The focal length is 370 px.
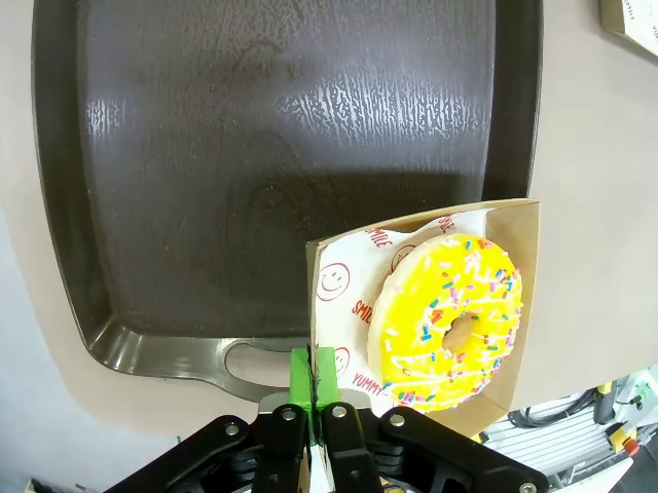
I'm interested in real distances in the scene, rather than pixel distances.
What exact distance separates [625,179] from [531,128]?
5.47 inches

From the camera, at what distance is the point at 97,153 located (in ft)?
0.621

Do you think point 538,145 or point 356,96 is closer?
point 356,96

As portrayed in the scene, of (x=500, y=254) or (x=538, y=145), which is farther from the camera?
(x=538, y=145)

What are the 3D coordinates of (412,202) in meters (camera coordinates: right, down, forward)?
(0.052, -0.029, 0.221)

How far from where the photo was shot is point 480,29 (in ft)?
0.591

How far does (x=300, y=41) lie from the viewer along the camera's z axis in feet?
0.584

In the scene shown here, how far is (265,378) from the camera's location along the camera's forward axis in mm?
251

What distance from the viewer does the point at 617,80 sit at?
0.198 metres

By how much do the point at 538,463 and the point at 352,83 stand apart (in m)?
0.867

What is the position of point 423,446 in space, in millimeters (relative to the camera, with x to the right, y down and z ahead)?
(24, 49, 83)

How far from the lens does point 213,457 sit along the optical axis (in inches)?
3.19

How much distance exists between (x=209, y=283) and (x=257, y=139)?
0.097 metres

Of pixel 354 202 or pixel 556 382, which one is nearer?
pixel 354 202

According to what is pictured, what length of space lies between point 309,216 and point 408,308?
90mm

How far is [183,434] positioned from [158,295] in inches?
5.97

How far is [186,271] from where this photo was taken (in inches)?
8.91

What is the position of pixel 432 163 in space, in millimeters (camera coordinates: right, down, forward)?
(62, -52, 212)

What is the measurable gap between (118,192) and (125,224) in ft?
0.069

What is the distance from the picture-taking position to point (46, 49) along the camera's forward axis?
14.5 cm

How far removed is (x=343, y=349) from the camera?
0.528 ft

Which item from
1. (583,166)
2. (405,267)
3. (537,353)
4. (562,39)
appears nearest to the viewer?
(405,267)

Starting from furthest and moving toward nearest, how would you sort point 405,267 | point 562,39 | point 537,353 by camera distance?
point 537,353 → point 562,39 → point 405,267
